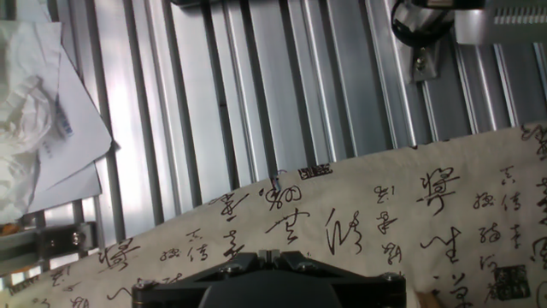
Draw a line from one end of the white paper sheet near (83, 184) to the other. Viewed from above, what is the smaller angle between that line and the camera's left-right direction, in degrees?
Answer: Approximately 27 degrees.
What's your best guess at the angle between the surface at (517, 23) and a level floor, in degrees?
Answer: Approximately 25 degrees.
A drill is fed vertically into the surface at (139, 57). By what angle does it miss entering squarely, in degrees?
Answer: Approximately 0 degrees.
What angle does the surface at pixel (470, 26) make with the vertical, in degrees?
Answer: Approximately 34 degrees.
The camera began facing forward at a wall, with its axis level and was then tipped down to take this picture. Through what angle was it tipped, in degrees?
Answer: Approximately 85 degrees.
